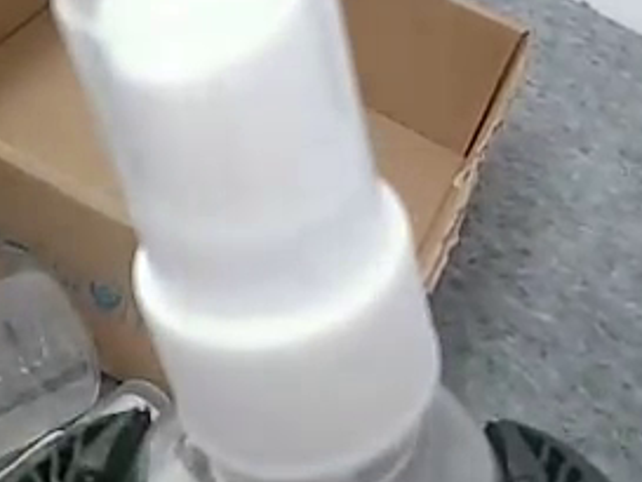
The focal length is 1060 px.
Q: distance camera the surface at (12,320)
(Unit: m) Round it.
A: 0.23 metres from the camera.
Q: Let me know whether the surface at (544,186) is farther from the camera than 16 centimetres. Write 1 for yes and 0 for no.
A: 1
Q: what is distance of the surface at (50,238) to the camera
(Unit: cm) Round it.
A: 24 centimetres or so.
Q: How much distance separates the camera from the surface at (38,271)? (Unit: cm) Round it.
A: It's roughly 24 centimetres from the lens.
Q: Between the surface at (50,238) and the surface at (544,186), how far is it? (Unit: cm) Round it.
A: Estimated: 19 centimetres.
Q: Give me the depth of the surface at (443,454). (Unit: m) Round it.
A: Approximately 0.11 metres.
